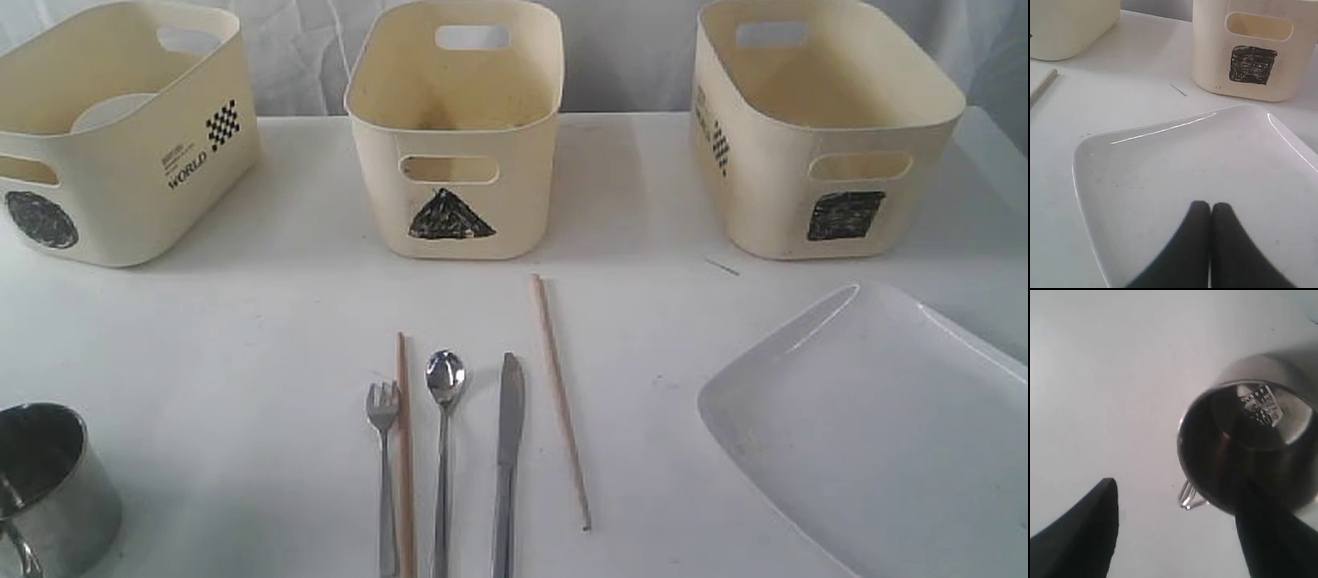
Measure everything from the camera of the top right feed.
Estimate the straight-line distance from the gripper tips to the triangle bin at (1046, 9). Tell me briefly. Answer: Close to 41.8 cm.
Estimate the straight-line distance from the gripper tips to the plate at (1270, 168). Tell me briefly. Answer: Close to 26.4 cm.
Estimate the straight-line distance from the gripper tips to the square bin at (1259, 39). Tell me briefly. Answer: Close to 30.9 cm.
